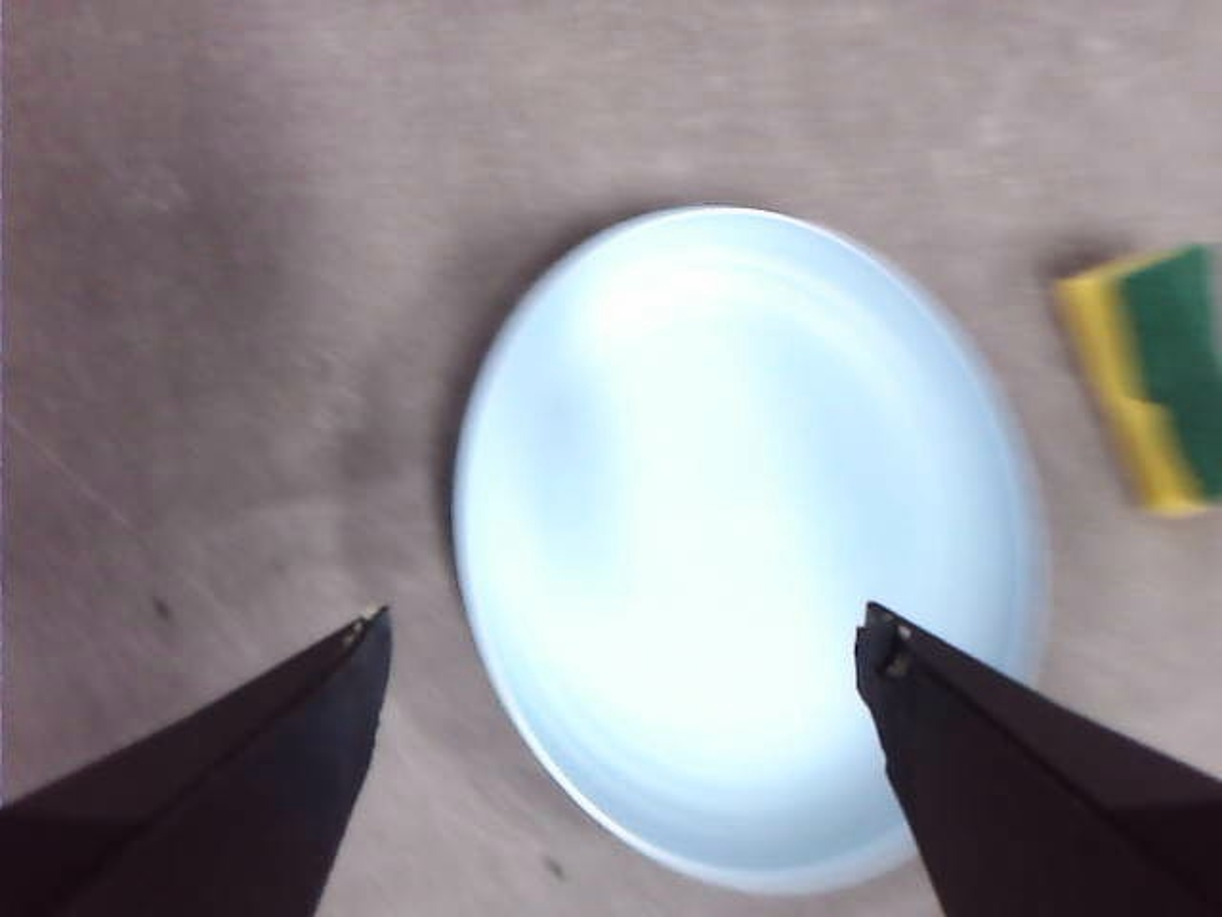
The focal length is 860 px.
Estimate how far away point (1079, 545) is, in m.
0.353
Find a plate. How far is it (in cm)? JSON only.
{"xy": [747, 535], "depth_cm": 28.8}
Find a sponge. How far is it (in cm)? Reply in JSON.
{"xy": [1154, 373], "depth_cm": 36.1}
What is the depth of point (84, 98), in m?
0.239
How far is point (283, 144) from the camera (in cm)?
25.8
